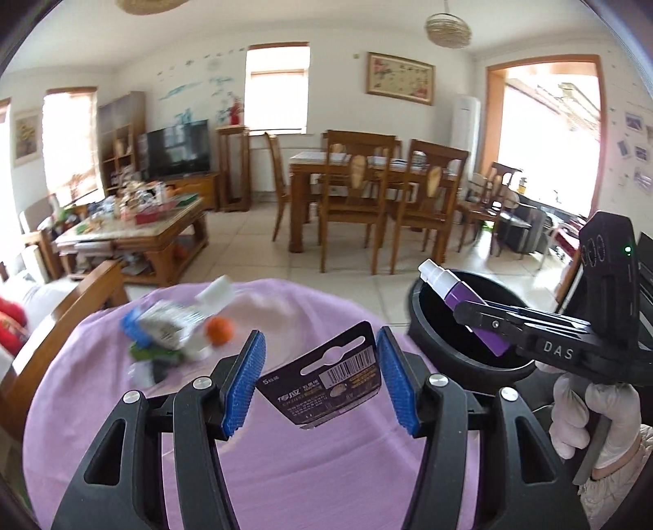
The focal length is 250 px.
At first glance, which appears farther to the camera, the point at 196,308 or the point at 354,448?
the point at 196,308

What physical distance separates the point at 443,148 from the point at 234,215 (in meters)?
2.366

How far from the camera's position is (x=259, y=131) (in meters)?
2.850

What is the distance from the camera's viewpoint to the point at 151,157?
2.688 m

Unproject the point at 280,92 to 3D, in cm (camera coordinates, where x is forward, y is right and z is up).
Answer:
(267.9, -53.2, 238.4)

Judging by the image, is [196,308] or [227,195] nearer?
[196,308]

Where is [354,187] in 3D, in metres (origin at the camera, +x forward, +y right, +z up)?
(1.533, 0.211, 0.544)

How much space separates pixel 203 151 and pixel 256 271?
2110mm

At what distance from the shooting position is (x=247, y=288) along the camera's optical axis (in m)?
0.391

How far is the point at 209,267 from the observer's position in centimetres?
181.1

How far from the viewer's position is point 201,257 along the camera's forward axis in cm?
193.4

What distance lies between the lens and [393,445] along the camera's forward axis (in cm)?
18.6

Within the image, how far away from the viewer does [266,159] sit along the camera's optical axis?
3.023 metres

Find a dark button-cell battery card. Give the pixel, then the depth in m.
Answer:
(327, 383), 0.109 m

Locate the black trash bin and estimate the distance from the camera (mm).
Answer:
[469, 367], 256 mm

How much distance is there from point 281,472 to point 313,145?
3.427 m

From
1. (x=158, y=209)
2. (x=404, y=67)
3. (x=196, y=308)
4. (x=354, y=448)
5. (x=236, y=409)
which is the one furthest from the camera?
(x=404, y=67)

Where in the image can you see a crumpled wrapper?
[172, 322]

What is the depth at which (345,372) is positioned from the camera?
109 millimetres

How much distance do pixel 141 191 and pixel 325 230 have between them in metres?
1.625

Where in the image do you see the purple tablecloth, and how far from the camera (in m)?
(306, 469), 0.172 m
